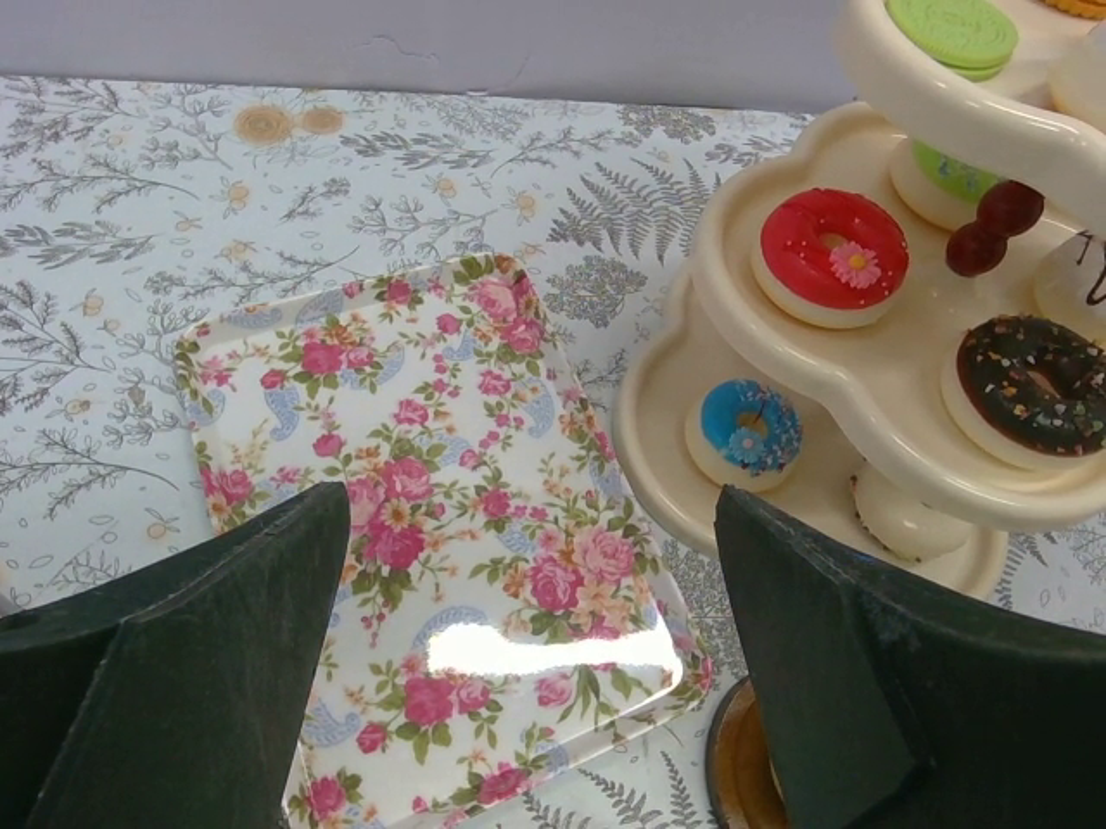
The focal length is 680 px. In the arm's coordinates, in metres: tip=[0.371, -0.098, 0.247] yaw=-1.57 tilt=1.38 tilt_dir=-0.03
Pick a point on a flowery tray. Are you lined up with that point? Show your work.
Flowery tray: pixel (508, 638)
Where the gripper would land if it went straight down: (464, 663)
Gap right in the picture ≈ 0.022 m
Gap up in the picture ≈ 0.013 m
Picture right, in the arm's axes = (cos(yaw), sin(yaw)) = (cos(-1.57), sin(-1.57)) = (0.001, -1.000)
Picture up, in the arm's axes = (-sin(yaw), cos(yaw)) = (1.000, 0.001)
Move = gap right × picture right + gap up × picture up = 0.022 × (0.001, -1.000) + 0.013 × (1.000, 0.001) = (0.013, -0.022) m
Target = tip + move = (0.371, -0.098) + (0.013, -0.022) = (0.384, -0.120) m
Length of the move = √(0.013² + (-0.022)²) = 0.026 m
Lined up (within 0.02 m)? 0.026 ≥ 0.02, so no
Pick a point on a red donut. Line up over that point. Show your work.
Red donut: pixel (854, 275)
Where the gripper would land if it went straight down: (464, 663)
Gap right in the picture ≈ 0.141 m
Gap up in the picture ≈ 0.133 m
Picture right, in the arm's axes = (cos(yaw), sin(yaw)) = (cos(-1.57), sin(-1.57)) = (0.001, -1.000)
Picture up, in the arm's axes = (-sin(yaw), cos(yaw)) = (1.000, 0.001)
Move = gap right × picture right + gap up × picture up = 0.141 × (0.001, -1.000) + 0.133 × (1.000, 0.001) = (0.133, -0.141) m
Target = tip + move = (0.371, -0.098) + (0.133, -0.141) = (0.504, -0.239) m
Length of the move = √(0.133² + (-0.141)²) = 0.194 m
Lined up before moving (within 0.02 m)? 0.194 ≥ 0.02, so no
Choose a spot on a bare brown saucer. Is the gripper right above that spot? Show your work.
Bare brown saucer: pixel (747, 802)
Where the gripper would land if it went straight down: (464, 663)
Gap right in the picture ≈ 0.140 m
Gap up in the picture ≈ -0.061 m
Picture right, in the arm's axes = (cos(yaw), sin(yaw)) = (cos(-1.57), sin(-1.57)) = (0.001, -1.000)
Picture up, in the arm's axes = (-sin(yaw), cos(yaw)) = (1.000, 0.001)
Move = gap right × picture right + gap up × picture up = 0.140 × (0.001, -1.000) + (-0.061) × (1.000, 0.001) = (-0.061, -0.140) m
Target = tip + move = (0.371, -0.098) + (-0.061, -0.140) = (0.310, -0.238) m
Length of the move = √((-0.061)² + (-0.140)²) = 0.153 m
Lined up (within 0.02 m)? 0.153 ≥ 0.02, so no
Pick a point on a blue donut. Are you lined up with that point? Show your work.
Blue donut: pixel (750, 449)
Where the gripper would land if it went straight down: (464, 663)
Gap right in the picture ≈ 0.150 m
Gap up in the picture ≈ 0.113 m
Picture right, in the arm's axes = (cos(yaw), sin(yaw)) = (cos(-1.57), sin(-1.57)) = (0.001, -1.000)
Picture up, in the arm's axes = (-sin(yaw), cos(yaw)) = (1.000, 0.001)
Move = gap right × picture right + gap up × picture up = 0.150 × (0.001, -1.000) + 0.113 × (1.000, 0.001) = (0.113, -0.150) m
Target = tip + move = (0.371, -0.098) + (0.113, -0.150) = (0.484, -0.248) m
Length of the move = √(0.113² + (-0.150)²) = 0.188 m
Lined up (within 0.02 m)? 0.188 ≥ 0.02, so no
